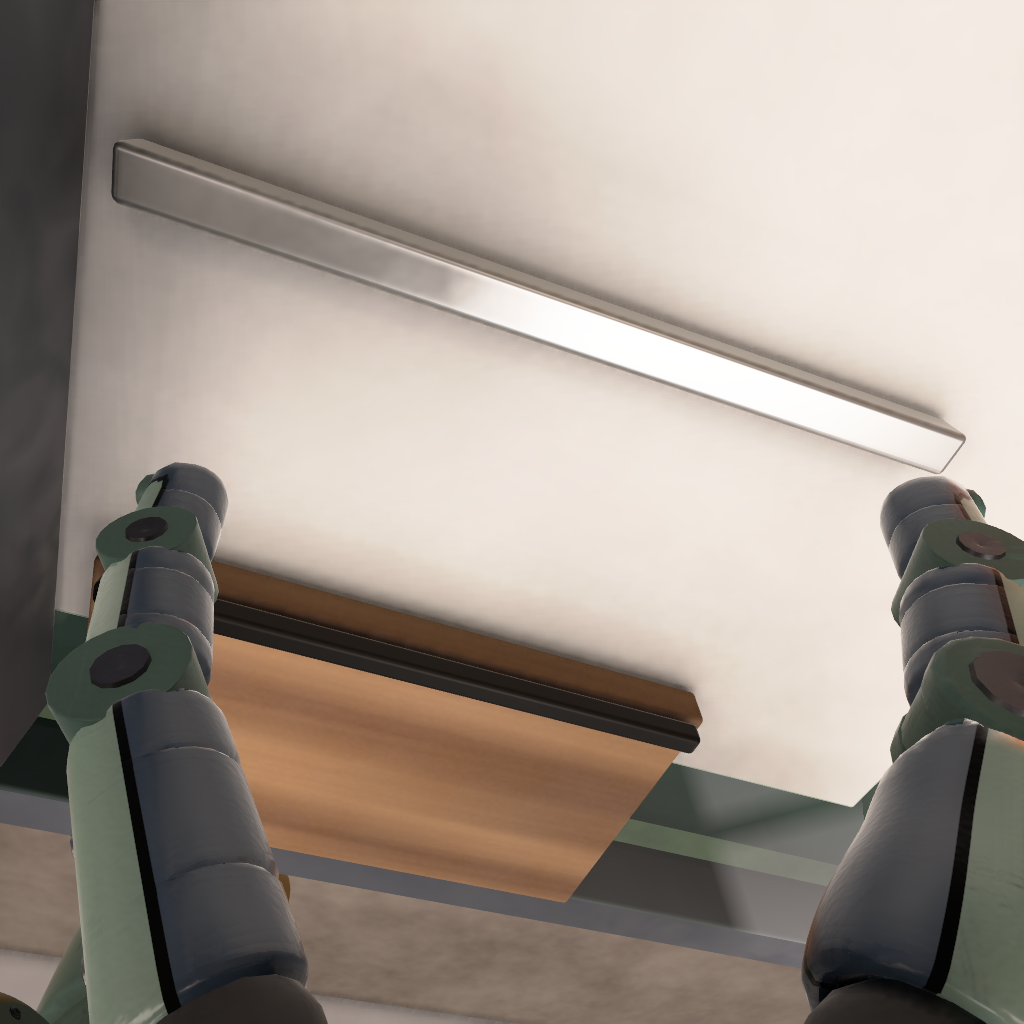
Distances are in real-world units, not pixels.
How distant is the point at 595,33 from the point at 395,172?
2.05 inches

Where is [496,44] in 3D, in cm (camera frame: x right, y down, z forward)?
(-0.3, -10.0, 14.4)

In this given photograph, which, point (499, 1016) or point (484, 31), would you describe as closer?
point (484, 31)

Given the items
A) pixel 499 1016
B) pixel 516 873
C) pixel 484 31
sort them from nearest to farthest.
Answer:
pixel 484 31 < pixel 516 873 < pixel 499 1016

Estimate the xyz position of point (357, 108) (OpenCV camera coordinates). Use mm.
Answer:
(-34, -90, 149)

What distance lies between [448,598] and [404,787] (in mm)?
79

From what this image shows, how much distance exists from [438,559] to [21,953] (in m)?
2.39

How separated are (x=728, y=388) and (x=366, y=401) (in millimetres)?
96

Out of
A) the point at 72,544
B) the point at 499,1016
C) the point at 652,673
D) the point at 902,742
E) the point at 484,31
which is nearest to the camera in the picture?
the point at 902,742

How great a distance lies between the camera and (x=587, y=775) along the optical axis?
0.805ft

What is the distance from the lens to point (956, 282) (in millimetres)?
173

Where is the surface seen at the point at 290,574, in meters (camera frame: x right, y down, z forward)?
(-0.070, 0.020, 0.213)

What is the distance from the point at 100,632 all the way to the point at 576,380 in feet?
0.46

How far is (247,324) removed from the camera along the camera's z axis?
0.17 m

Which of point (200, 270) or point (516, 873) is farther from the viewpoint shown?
point (516, 873)

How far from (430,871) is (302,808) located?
62 mm

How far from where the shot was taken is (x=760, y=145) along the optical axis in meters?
0.16

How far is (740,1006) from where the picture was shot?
2128mm

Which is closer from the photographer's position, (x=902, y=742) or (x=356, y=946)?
(x=902, y=742)

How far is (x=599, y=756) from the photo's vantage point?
9.46 inches

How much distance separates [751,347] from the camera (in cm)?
18.0

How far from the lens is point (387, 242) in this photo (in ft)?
0.50

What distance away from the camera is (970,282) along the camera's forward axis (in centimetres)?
17.3
